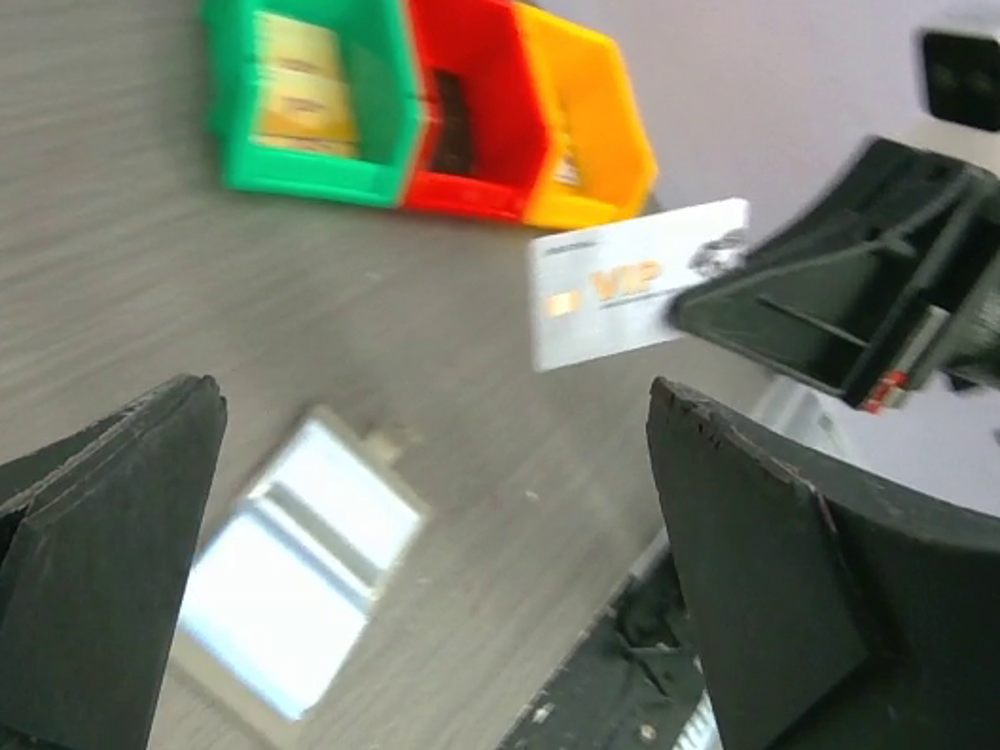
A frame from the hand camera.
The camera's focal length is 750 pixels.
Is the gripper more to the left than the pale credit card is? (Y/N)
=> Y
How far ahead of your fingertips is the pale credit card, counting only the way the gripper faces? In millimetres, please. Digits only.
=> 93
